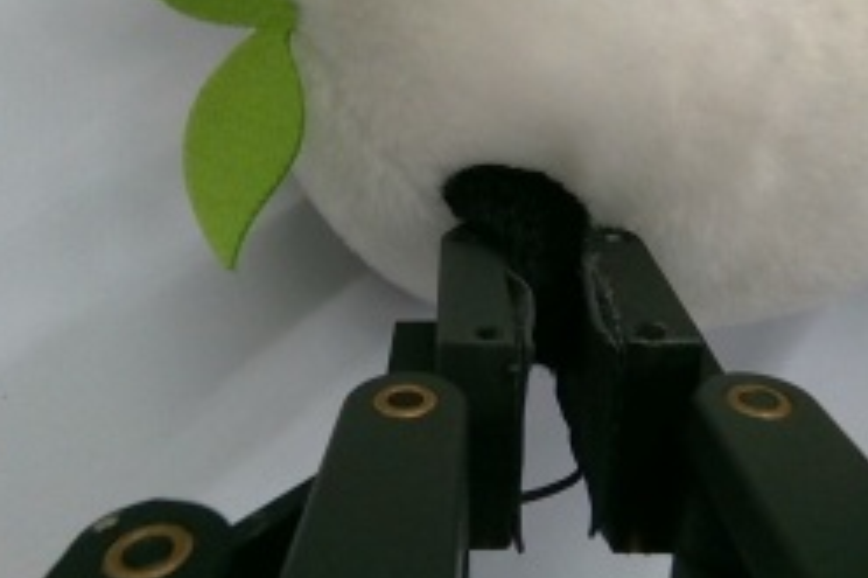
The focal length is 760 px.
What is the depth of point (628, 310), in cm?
8.2
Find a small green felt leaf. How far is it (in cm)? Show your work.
Position in the image: (243, 127)
Opposite edges: (193, 113), (288, 166)
Size in the image = √((288 - 193)² + (166 - 113)²) = 109 px
Actual size ≈ 1.6 cm
Distance = focal length × actual size / size in the image = 760 × 1.6 / 109 = 11.2 cm
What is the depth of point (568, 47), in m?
0.11
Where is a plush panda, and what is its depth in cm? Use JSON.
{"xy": [712, 36], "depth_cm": 11.0}
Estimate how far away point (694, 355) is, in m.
0.08
